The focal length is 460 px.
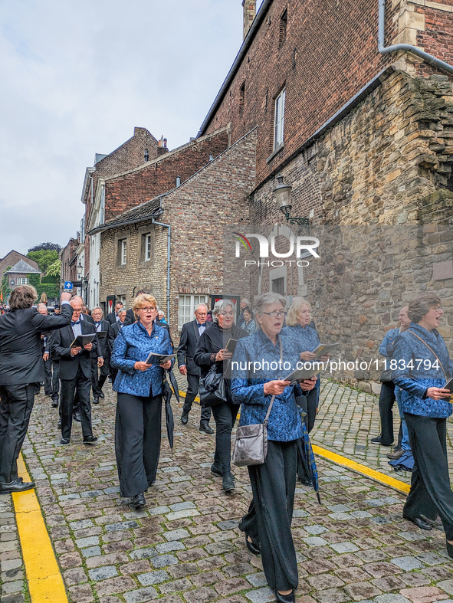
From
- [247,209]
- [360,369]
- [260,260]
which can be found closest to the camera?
[360,369]

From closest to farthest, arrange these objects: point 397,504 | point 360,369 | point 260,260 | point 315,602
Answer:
1. point 315,602
2. point 397,504
3. point 360,369
4. point 260,260

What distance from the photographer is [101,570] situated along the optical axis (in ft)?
9.78

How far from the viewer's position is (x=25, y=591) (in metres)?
2.73

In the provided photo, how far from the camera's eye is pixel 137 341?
4.23 meters

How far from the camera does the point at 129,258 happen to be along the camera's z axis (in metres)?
20.3

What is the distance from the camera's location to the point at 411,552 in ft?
10.8

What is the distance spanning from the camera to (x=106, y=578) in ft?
9.46

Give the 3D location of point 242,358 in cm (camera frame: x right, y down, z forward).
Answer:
(10, 37, 294)

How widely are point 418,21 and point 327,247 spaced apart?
4989 millimetres

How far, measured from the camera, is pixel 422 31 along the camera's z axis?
854 cm

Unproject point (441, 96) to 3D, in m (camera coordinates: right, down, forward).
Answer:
(3.89, -3.69, 8.23)

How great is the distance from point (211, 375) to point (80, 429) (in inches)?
142

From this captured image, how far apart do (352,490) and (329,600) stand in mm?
1879

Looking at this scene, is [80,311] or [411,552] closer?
[411,552]

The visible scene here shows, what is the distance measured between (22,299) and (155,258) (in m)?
14.0

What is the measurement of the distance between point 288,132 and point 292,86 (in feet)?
4.45

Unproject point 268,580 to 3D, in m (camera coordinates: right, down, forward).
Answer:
(0.25, 1.68, 2.74)

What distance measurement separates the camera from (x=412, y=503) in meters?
3.74

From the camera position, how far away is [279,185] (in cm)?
1158

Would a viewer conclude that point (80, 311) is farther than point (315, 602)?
Yes

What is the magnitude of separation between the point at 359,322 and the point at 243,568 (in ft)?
25.0

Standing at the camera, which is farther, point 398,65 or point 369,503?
point 398,65
